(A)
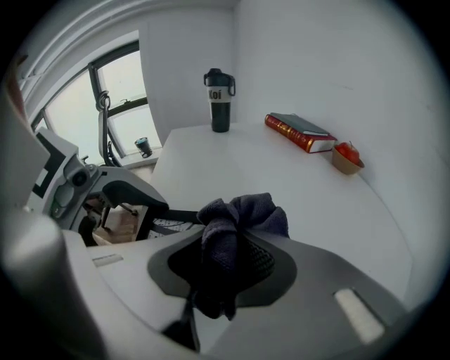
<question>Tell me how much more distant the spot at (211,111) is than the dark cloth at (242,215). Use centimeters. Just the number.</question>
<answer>23.7</answer>
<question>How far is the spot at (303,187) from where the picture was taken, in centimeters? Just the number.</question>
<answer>19.2</answer>
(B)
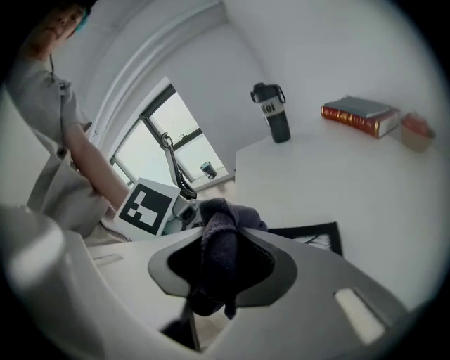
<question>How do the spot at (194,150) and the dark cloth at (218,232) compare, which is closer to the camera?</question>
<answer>dark cloth at (218,232)</answer>
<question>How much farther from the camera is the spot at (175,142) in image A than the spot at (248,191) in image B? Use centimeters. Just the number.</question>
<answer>6.3</answer>
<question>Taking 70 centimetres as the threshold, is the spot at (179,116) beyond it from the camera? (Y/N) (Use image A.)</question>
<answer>Y</answer>
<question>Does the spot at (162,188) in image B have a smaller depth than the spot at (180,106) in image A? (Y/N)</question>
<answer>Y</answer>
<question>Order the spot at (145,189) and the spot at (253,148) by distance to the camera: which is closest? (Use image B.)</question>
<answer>spot at (145,189)</answer>
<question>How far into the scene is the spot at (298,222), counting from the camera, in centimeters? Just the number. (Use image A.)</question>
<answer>14.2</answer>
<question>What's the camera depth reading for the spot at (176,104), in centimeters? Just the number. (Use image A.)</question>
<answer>109.5</answer>
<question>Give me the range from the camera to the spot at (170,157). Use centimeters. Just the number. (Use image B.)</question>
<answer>103.5</answer>
